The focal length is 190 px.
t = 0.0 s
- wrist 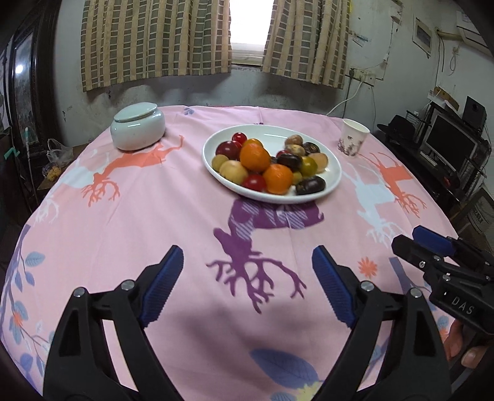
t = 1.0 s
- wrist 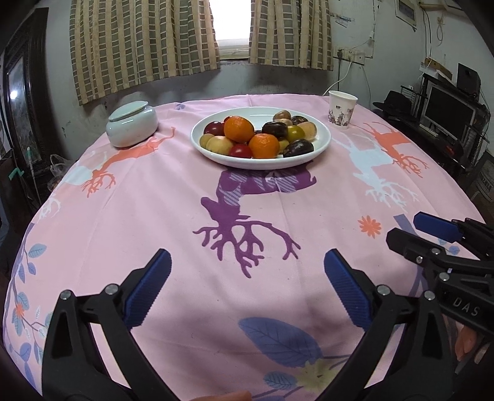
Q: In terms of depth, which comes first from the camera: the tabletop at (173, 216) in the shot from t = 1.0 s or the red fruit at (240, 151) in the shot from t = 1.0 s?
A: The tabletop
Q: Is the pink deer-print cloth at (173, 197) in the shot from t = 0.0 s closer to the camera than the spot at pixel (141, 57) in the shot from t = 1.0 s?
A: Yes
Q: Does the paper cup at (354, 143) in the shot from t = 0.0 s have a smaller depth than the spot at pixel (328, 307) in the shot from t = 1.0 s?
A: No
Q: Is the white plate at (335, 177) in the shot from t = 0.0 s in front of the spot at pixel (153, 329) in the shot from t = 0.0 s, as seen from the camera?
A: No
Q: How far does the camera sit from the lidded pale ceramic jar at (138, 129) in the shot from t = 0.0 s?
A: Approx. 33.5 centimetres
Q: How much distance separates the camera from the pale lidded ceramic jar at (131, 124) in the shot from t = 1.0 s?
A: Approx. 34.5 centimetres
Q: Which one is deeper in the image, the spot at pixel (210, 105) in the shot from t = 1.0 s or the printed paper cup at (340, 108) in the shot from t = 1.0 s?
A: The spot at pixel (210, 105) in the shot from t = 1.0 s
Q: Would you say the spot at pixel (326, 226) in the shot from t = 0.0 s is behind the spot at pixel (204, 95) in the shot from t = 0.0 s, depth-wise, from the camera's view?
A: No
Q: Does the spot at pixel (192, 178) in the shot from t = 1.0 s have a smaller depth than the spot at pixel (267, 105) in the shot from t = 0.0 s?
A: Yes
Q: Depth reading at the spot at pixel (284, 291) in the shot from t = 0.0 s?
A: Approx. 18.2 centimetres
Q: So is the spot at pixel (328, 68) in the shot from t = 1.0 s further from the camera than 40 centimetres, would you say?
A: Yes
